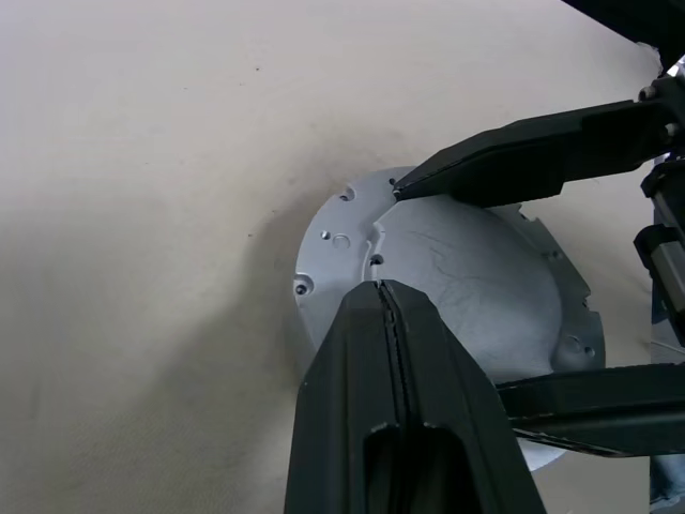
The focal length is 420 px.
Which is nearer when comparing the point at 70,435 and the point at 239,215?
the point at 70,435

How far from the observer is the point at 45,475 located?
9.8 centimetres

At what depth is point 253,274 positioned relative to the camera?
0.484 ft

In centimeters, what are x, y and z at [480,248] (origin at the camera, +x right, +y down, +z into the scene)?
(4.3, -0.2, 13.0)

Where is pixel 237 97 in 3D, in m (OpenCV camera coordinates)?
(-0.050, -0.076, 0.203)

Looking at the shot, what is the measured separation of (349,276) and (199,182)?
83 mm

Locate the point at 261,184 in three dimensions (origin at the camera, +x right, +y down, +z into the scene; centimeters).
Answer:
(-3.3, -2.9, 17.4)

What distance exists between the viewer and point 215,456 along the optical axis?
110 millimetres

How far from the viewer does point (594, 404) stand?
0.283 feet

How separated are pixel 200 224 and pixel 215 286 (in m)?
0.027

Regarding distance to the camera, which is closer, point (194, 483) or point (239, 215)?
point (194, 483)

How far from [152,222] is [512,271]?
0.121 m

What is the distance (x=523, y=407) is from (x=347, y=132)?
0.159 meters

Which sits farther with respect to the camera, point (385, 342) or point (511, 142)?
point (511, 142)

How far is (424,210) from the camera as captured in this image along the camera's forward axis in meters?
0.134

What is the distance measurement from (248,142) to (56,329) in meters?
0.107

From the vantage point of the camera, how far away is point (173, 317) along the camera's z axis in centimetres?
12.9

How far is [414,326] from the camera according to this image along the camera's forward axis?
0.072 metres

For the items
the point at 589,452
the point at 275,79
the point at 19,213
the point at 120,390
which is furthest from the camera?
the point at 275,79

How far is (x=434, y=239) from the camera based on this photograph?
12.8 cm

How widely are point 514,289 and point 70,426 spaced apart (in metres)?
0.125

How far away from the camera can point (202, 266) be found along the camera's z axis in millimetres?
143

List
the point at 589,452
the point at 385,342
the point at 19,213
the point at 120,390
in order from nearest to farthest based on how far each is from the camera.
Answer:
the point at 385,342
the point at 589,452
the point at 120,390
the point at 19,213
